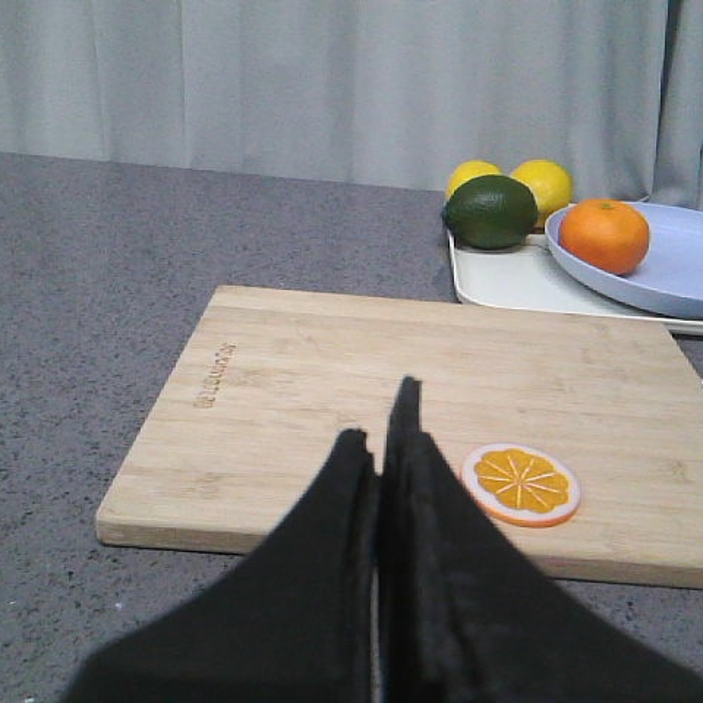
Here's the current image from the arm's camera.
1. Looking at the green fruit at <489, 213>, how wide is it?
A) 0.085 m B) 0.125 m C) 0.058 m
A
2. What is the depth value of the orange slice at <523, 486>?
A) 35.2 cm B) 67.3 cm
A
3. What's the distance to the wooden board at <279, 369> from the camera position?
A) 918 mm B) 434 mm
B
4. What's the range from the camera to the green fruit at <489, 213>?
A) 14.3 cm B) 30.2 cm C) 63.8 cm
C
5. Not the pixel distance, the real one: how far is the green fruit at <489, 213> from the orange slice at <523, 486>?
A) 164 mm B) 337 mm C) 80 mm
B
